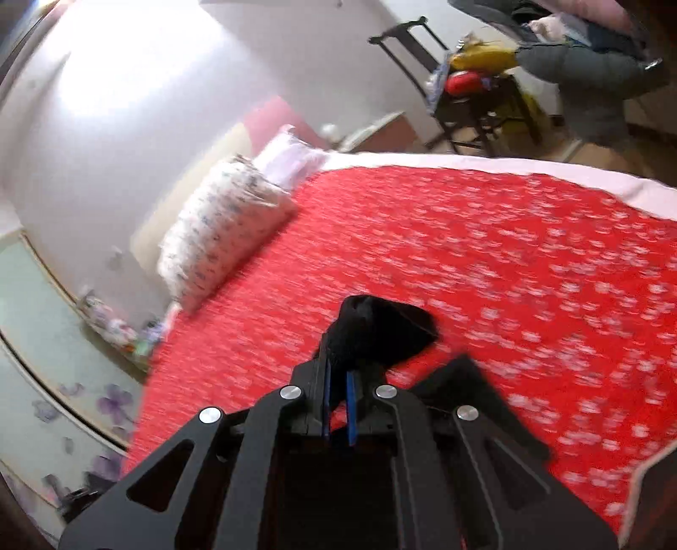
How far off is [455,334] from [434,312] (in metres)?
0.041

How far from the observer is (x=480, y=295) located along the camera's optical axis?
0.781ft

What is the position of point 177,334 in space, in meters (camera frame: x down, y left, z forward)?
(0.271, 0.750, 1.022)

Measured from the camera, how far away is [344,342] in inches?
4.05

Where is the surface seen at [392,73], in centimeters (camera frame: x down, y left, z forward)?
(-145.5, -38.7, 143.0)

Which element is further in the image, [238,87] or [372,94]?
[372,94]

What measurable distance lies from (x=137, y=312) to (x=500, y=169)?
7.589 feet

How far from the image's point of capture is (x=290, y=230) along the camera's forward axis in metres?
0.866

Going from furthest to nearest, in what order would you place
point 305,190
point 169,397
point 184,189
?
point 184,189 > point 305,190 > point 169,397

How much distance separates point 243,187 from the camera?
890 millimetres

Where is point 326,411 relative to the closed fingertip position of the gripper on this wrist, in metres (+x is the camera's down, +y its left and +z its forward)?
(0.005, 0.005, -0.056)

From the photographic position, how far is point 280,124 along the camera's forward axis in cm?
136.5

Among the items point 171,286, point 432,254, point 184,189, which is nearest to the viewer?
point 432,254

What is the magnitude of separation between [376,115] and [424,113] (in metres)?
0.372

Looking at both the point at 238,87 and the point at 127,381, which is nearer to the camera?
the point at 238,87

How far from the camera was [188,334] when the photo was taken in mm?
897

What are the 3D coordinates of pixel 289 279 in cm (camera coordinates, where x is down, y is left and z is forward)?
(0.9, 11.4, 59.1)

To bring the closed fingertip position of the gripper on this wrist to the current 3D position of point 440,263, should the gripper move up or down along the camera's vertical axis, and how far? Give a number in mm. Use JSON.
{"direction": "up", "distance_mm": 52}

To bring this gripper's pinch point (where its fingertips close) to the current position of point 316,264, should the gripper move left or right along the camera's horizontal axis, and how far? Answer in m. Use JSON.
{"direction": "left", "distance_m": 0.049}

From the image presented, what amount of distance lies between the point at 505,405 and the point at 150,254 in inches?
76.24

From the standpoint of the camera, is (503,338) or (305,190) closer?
(503,338)

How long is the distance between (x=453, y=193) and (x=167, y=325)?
5.063 ft

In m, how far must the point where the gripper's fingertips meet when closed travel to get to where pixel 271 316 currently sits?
0.421

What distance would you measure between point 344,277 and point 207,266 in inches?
28.45

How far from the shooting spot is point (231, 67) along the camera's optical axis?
3.981 ft

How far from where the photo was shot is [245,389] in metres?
0.397

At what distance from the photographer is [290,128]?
135.4 cm
